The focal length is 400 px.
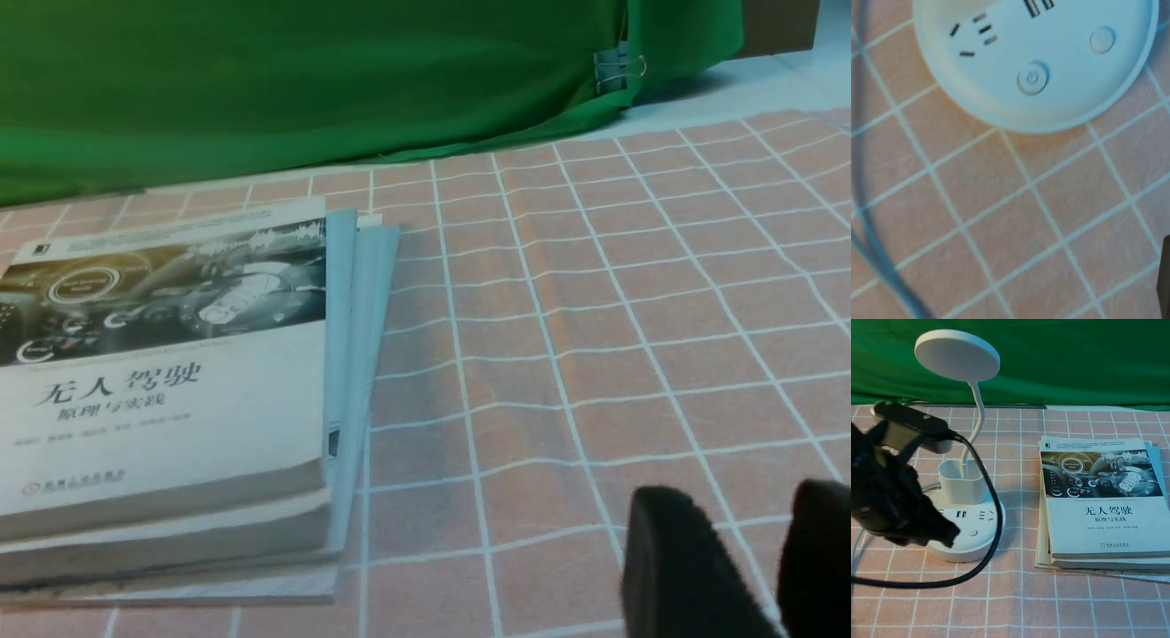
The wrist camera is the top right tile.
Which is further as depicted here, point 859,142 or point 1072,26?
point 859,142

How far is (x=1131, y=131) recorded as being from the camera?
241 millimetres

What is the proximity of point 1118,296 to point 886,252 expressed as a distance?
0.471 feet

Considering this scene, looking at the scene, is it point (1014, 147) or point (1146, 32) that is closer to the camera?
point (1146, 32)

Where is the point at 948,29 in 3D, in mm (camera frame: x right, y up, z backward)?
(-32, 68, -214)

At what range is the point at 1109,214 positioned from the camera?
0.796ft

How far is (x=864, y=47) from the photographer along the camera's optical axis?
0.803 feet

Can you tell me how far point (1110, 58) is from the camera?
21.2cm

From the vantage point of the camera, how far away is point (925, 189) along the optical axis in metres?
0.244

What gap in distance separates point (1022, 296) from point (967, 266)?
38 millimetres

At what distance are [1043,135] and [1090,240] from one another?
7.1 centimetres

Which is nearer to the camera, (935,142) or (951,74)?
(951,74)

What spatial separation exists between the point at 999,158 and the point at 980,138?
0.056ft

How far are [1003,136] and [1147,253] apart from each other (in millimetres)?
115

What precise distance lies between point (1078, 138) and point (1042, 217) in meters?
0.053

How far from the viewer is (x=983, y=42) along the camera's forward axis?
213 mm

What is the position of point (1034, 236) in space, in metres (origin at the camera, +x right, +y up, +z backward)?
(0.015, -0.047, -0.243)

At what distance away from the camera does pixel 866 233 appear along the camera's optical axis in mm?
245

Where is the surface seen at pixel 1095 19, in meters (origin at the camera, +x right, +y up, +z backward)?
(0.045, 0.075, -0.212)

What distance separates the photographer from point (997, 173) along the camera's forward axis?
24.3 cm

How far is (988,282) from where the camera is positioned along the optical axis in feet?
0.802
